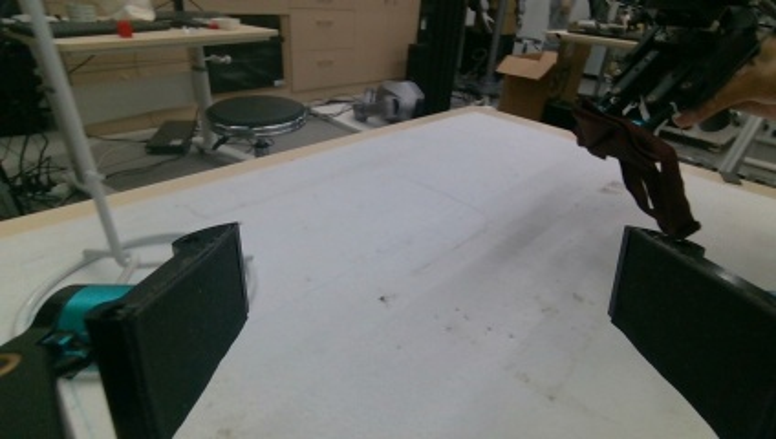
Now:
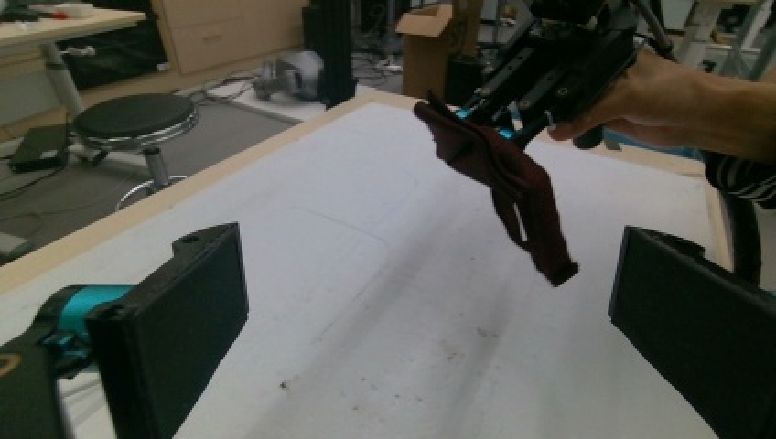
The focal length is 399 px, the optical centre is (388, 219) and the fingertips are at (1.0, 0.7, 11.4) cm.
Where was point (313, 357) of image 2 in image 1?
[411, 284]
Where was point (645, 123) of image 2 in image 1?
[773, 102]
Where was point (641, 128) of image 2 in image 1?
[771, 107]
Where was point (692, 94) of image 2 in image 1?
out of view
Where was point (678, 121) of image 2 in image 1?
out of view
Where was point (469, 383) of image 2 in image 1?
[562, 334]
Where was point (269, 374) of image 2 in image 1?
[370, 288]
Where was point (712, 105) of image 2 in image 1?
out of view
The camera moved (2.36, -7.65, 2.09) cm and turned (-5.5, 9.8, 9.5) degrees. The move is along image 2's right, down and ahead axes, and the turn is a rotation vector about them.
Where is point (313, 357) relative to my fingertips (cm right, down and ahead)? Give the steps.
Same point in image 1: (411, 284)
Lens distortion: small
Without the rotation = (411, 284) rotated by (5.5, -9.8, -9.5) degrees = (350, 246)
Shift in y = 246 - 357 = -111 px
Pixels from centre = 246 - 219 = 27 px
Depth = (focal length * move down - pixels from centre * move ahead) / shift = (399 * (-7.65) - 27 * 2.09) / (-111) = (-3052.35 - 56.43) / (-111) = -3108.78 / (-111) = 28.0 cm
Right of the camera = (x - centre x) * depth / focal length = (313 - 388) * 28.0 / 399 = -5.3 cm
Down from the camera = (y - centre y) * depth / focal length = (357 - 219) * 28.0 / 399 = 9.7 cm
From the fingertips = (right, down, depth) - fingertips = (-5.3, 9.7, 28.0) - (1.0, 0.7, 11.4) = (-6.3, 9.0, 16.6) cm
Is that point where the fingertips would close? no
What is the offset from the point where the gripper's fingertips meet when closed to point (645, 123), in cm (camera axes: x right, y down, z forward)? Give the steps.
Same point in image 1: (773, 102)
Lens distortion: small
Without the rotation = (773, 102) rotated by (5.5, -9.8, -9.5) degrees = (646, 26)
Shift in y = 26 - 123 = -97 px
Pixels from centre = 26 - 219 = -193 px
Depth = (focal length * move down - pixels from centre * move ahead) / shift = (399 * (-7.65) - (-193) * 2.09) / (-97) = (-3052.35 - (-403.37)) / (-97) = -2648.98 / (-97) = 27.3 cm
Right of the camera ~ 17.8 cm
Down from the camera ~ -6.7 cm
From the fingertips = (right, down, depth) - fingertips = (17.8, -6.7, 27.3) - (1.0, 0.7, 11.4) = (16.8, -7.4, 15.9) cm
Is that point where the fingertips would close? no
